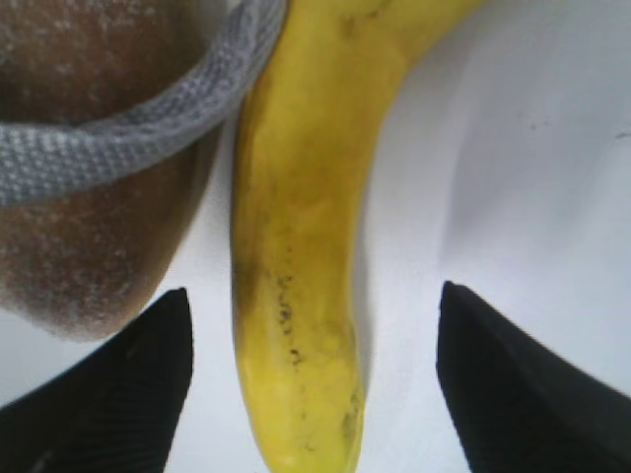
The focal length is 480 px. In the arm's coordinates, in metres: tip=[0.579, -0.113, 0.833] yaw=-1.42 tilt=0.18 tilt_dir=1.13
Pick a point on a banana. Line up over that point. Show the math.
Banana: pixel (297, 247)
Where the gripper would land: (314, 313)
Offset right in the image ≈ -0.004 m
Offset up in the image ≈ 0.018 m
Image right, in the arm's axes = (cos(yaw), sin(yaw)) = (cos(-1.42), sin(-1.42)) = (0.150, -0.989)
Image up, in the arm's axes = (-sin(yaw), cos(yaw)) = (0.989, 0.150)
Move = offset right × image right + offset up × image up = -0.004 × (0.150, -0.989) + 0.018 × (0.989, 0.150) = (0.017, 0.007) m
New position = tip + move = (0.579, -0.113) + (0.017, 0.007) = (0.596, -0.106) m
Distance to move = √(0.017² + 0.007²) = 0.018 m
Lined up to begin with (within 0.02 m)? 0.018 < 0.02, so yes
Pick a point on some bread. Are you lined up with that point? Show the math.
Bread: pixel (90, 218)
Where the gripper would land: (314, 313)
Offset right in the image ≈ -0.042 m
Offset up in the image ≈ 0.032 m
Image right, in the arm's axes = (cos(yaw), sin(yaw)) = (cos(-1.42), sin(-1.42)) = (0.150, -0.989)
Image up, in the arm's axes = (-sin(yaw), cos(yaw)) = (0.989, 0.150)
Move = offset right × image right + offset up × image up = -0.042 × (0.150, -0.989) + 0.032 × (0.989, 0.150) = (0.025, 0.046) m
New position = tip + move = (0.579, -0.113) + (0.025, 0.046) = (0.604, -0.067) m
Distance to move = √(0.025² + 0.046²) = 0.052 m
Lined up (within 0.02 m)? 0.052 ≥ 0.02, so no
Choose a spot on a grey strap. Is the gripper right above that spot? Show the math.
Grey strap: pixel (139, 133)
Where the gripper would land: (314, 313)
Offset right in the image ≈ -0.024 m
Offset up in the image ≈ 0.051 m
Image right, in the arm's axes = (cos(yaw), sin(yaw)) = (cos(-1.42), sin(-1.42)) = (0.150, -0.989)
Image up, in the arm's axes = (-sin(yaw), cos(yaw)) = (0.989, 0.150)
Move = offset right × image right + offset up × image up = -0.024 × (0.150, -0.989) + 0.051 × (0.989, 0.150) = (0.047, 0.031) m
New position = tip + move = (0.579, -0.113) + (0.047, 0.031) = (0.626, -0.082) m
Distance to move = √(0.047² + 0.031²) = 0.056 m
Lined up (within 0.02 m)? 0.056 ≥ 0.02, so no
